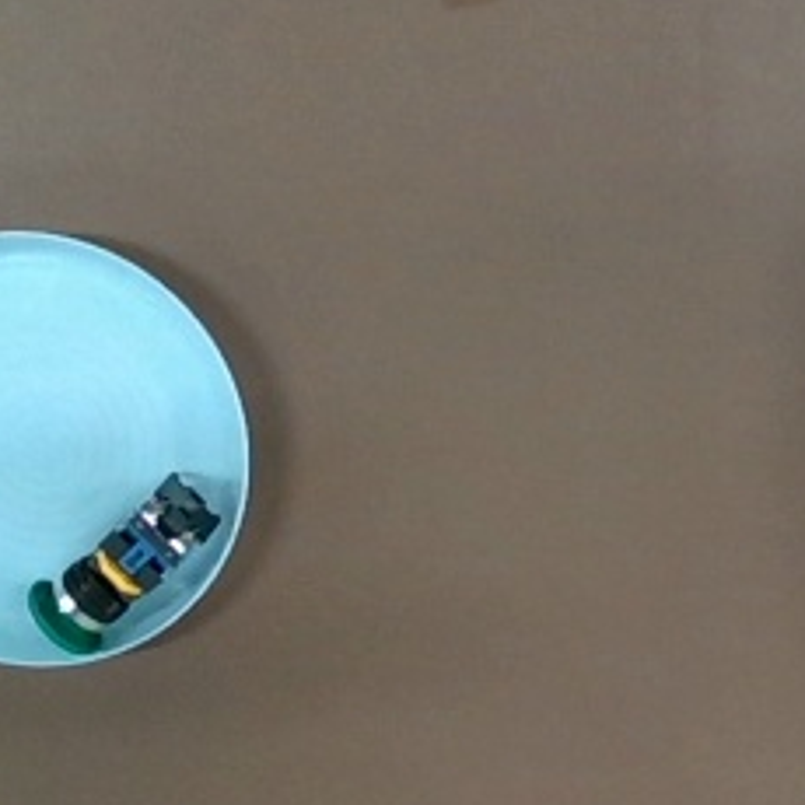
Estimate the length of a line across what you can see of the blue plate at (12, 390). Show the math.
Actual size: about 18.1 cm
Opposite edges: (29, 236), (29, 663)
Size in the image = 663 - 236 = 427 px
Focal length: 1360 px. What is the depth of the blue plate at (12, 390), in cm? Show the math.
Distance = focal length * actual size / size in the image = 1360 * 18.1 / 427 = 57.6 cm
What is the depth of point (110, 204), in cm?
56.4
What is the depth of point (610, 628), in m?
0.59
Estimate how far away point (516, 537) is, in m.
0.58
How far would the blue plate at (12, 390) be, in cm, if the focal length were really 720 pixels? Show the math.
Distance = focal length * actual size / size in the image = 720 * 18.1 / 427 = 30.5 cm
